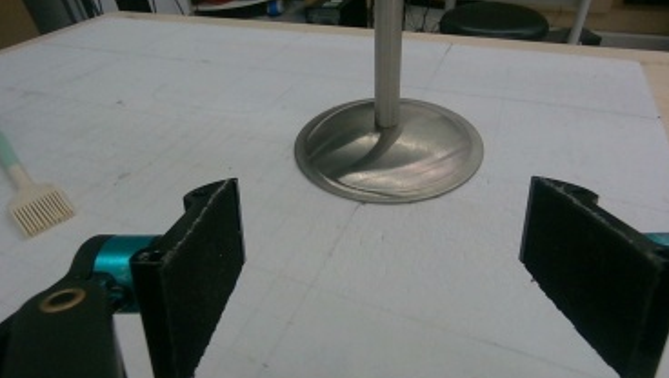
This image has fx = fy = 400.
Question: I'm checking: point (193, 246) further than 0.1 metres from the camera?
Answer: No

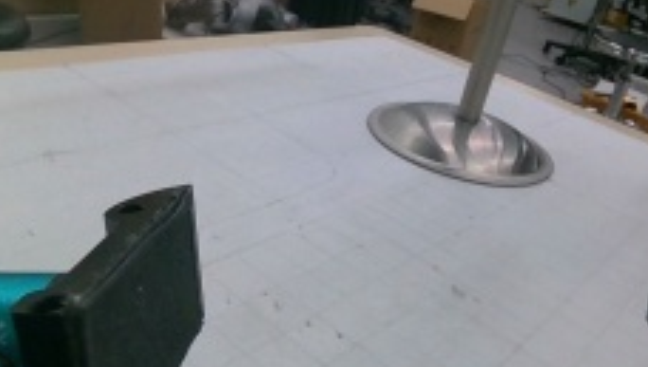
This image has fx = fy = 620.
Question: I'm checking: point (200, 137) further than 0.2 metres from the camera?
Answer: Yes

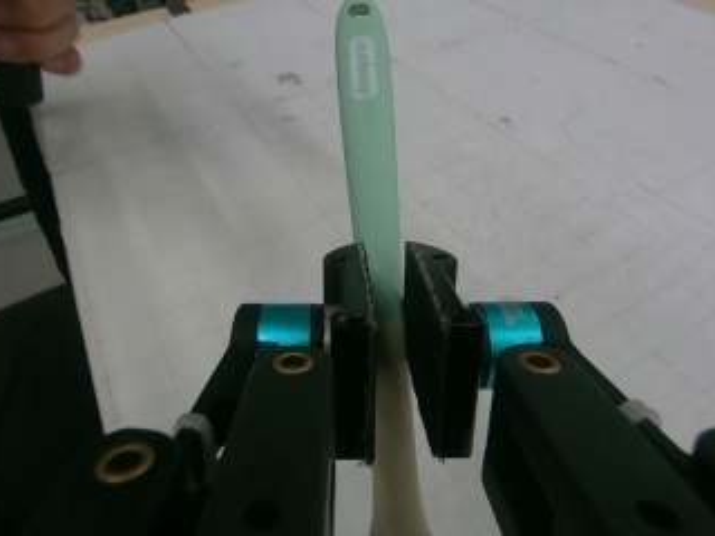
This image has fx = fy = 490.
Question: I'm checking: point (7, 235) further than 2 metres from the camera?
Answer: No

